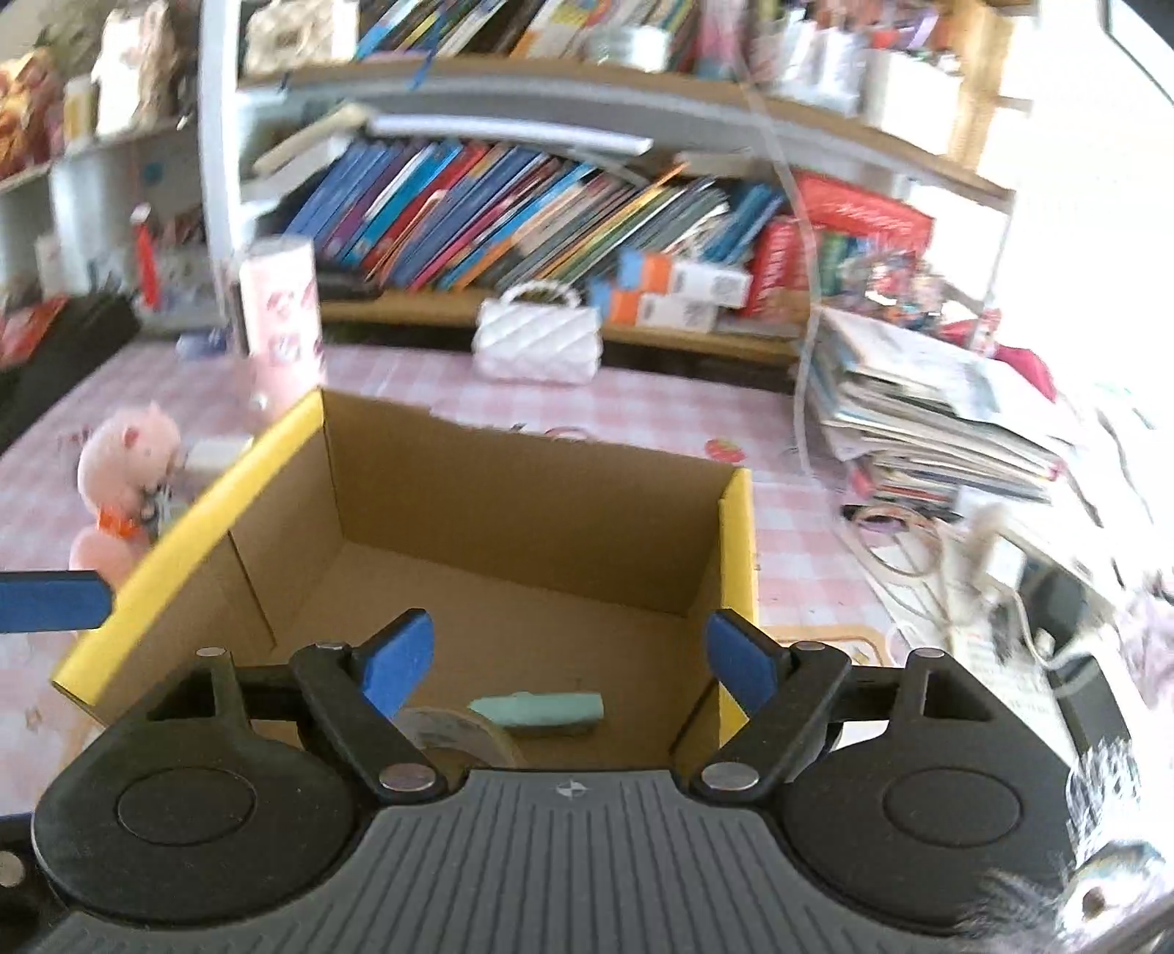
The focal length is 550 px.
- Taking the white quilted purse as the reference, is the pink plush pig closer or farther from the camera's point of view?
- Closer.
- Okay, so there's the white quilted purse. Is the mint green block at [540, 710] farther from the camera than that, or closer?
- Closer.
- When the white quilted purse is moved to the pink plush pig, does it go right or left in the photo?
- Left.
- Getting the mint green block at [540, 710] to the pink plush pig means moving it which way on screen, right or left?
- Left.
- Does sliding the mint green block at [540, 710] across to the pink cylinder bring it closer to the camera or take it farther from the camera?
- Farther.
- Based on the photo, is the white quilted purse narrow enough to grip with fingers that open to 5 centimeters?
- No.
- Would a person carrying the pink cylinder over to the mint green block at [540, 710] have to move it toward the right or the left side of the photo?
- Right.
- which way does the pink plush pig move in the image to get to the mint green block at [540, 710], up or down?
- Down.
